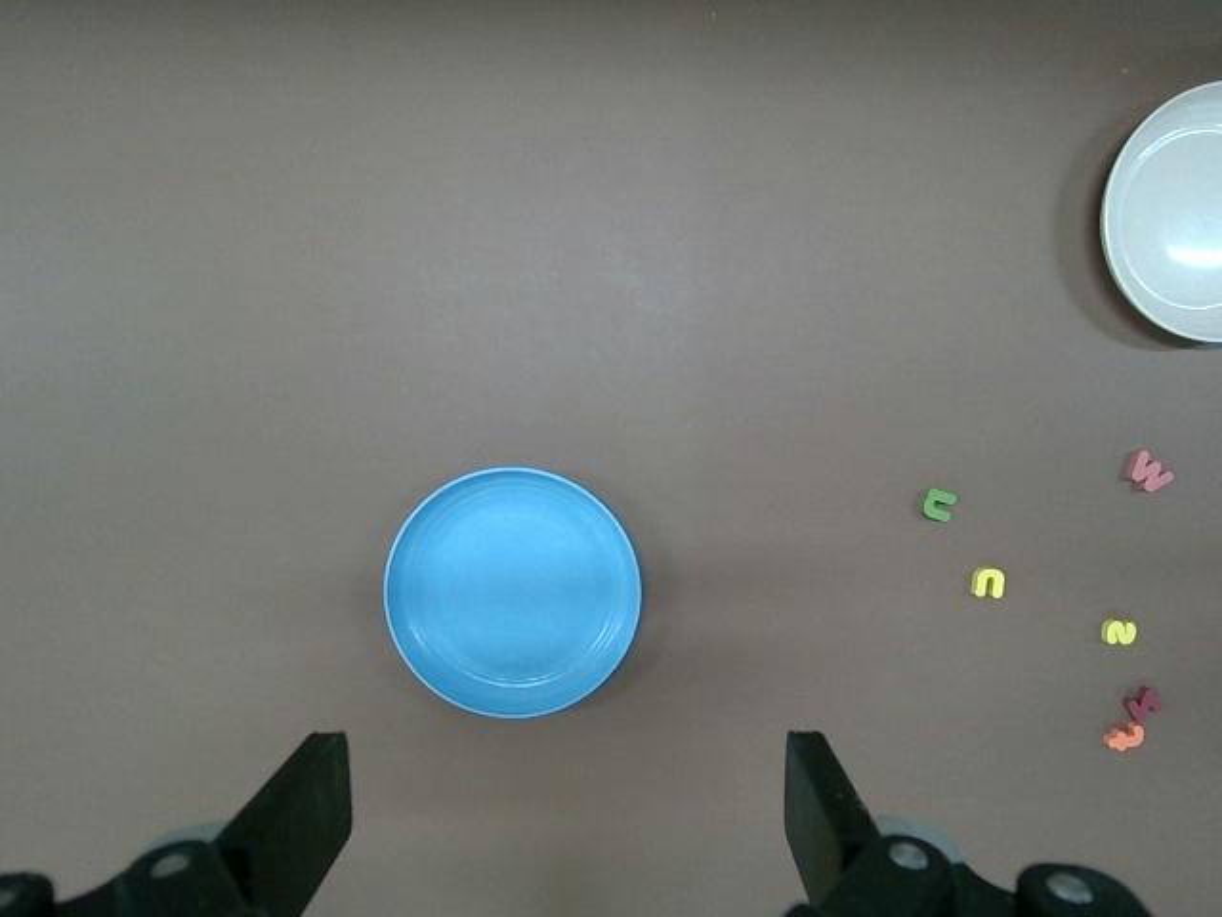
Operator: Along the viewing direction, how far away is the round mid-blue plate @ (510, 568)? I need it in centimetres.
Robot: 58.7 cm
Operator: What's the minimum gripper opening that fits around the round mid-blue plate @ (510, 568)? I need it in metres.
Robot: 0.197 m
